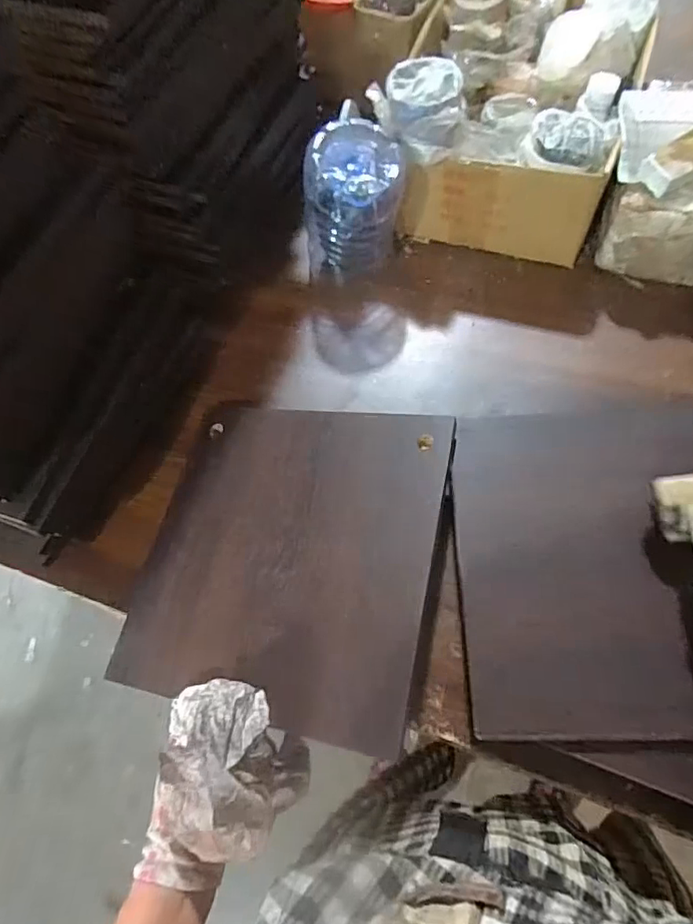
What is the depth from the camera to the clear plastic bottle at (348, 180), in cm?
59.0
